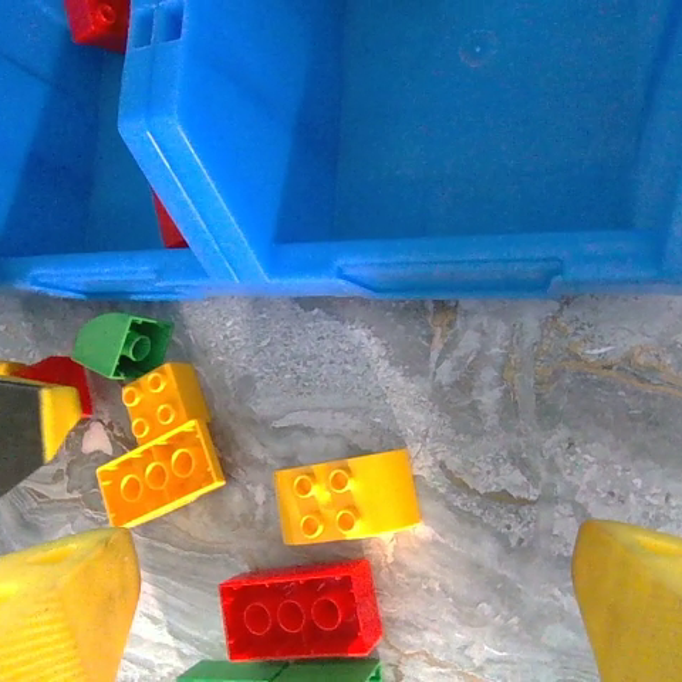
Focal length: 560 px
How long is the yellow lego at 348,498 in reality? A rough figure will do.
6 cm end to end.
Hey, how wide's the yellow lego at 348,498? A rough figure will do.
3 cm
Need depth of the red lego at 301,610 from the camera. A rough figure will do.
About 22 cm from the camera.
How far are the red lego at 301,610 and the yellow lego at 348,498 from each other? A rough figure will do.
Straight line: 5 cm.
